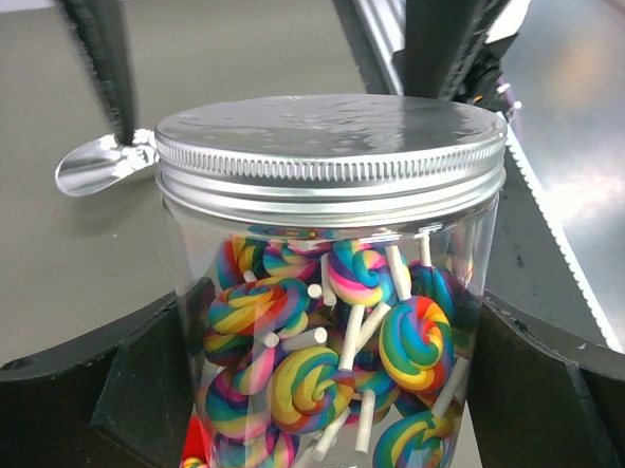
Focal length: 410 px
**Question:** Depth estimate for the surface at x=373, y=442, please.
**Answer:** approx. 9.3 cm

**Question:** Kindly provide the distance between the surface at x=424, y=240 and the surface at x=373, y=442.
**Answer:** approx. 5.0 cm

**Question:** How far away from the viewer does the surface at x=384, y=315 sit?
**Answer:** approx. 8.1 cm

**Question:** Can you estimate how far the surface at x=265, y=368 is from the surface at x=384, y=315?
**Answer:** approx. 2.7 cm

